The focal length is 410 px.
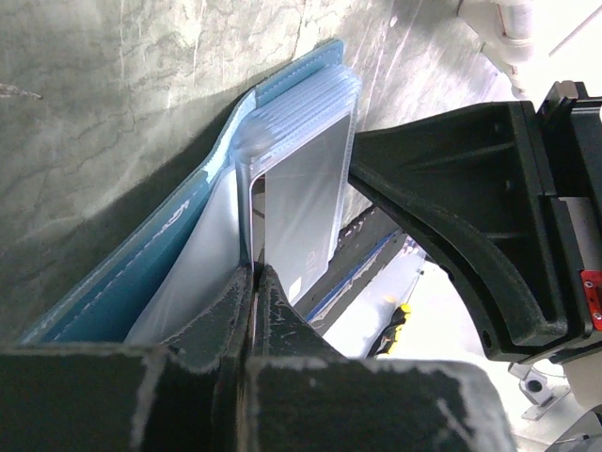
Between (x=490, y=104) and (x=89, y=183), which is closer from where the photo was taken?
(x=89, y=183)

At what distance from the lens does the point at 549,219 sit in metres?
0.151

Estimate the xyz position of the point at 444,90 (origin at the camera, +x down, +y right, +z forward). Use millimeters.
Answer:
(-118, 125, 364)

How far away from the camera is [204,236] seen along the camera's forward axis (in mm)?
117

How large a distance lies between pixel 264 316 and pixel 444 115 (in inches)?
5.48

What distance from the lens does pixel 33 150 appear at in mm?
82

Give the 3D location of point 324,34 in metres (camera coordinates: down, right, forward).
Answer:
(-0.074, 0.009, 0.157)

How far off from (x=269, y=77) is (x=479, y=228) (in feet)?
0.334

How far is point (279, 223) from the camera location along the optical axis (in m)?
0.140

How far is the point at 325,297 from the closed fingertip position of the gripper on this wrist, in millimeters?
188

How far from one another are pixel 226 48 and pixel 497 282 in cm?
12.7

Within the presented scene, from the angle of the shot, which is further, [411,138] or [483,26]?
[483,26]

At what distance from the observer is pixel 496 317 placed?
0.548ft

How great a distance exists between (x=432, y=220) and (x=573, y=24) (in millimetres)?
489

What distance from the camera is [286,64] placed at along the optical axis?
146mm

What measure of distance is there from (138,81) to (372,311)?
1.701 feet

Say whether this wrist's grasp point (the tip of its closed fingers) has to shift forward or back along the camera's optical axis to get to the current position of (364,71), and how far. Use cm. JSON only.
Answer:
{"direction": "forward", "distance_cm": 5.5}

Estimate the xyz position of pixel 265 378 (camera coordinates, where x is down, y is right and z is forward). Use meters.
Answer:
(0.012, -0.003, 0.032)

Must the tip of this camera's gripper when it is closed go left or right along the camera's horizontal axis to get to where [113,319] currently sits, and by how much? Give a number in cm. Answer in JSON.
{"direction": "left", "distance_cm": 3.6}

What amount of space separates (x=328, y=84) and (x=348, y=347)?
455mm

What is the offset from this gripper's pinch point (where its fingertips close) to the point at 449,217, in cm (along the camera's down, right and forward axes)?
(-2.2, 7.5, 2.0)

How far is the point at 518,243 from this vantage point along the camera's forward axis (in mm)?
160

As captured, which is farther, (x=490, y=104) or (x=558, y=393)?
(x=558, y=393)

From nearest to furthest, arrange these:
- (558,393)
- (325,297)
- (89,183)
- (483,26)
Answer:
(89,183)
(483,26)
(325,297)
(558,393)

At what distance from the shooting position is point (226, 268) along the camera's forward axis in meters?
0.128

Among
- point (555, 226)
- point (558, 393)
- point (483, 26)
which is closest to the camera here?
point (555, 226)

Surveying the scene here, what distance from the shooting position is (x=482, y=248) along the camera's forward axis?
160 mm
